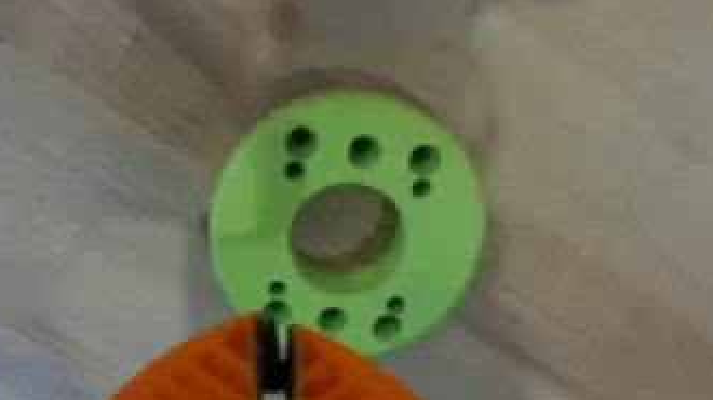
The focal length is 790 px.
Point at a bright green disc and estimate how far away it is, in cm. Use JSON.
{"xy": [340, 139], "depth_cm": 23.8}
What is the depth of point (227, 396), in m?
0.175
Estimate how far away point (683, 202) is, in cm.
26.9
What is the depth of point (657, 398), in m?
0.304
